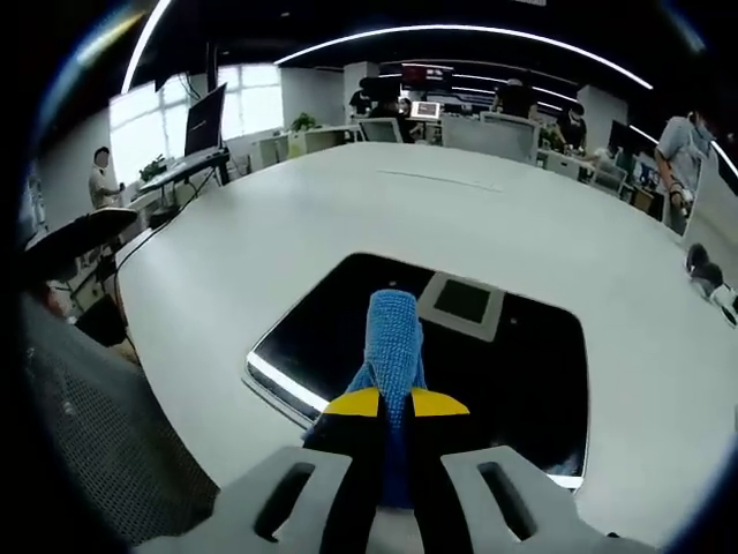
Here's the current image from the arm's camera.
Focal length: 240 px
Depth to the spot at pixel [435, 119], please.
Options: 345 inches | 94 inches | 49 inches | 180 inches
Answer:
94 inches
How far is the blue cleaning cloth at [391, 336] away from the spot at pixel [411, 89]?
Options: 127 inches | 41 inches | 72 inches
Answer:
127 inches
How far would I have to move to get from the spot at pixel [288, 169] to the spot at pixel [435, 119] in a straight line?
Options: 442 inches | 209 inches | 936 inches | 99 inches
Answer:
99 inches
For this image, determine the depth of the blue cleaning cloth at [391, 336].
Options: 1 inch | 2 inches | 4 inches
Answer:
4 inches
